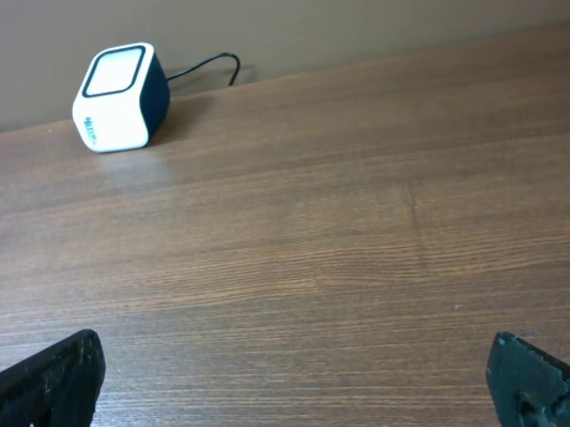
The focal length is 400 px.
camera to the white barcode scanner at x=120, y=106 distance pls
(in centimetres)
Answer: 45.2 cm.
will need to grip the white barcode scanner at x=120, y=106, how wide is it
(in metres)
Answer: 0.112 m.
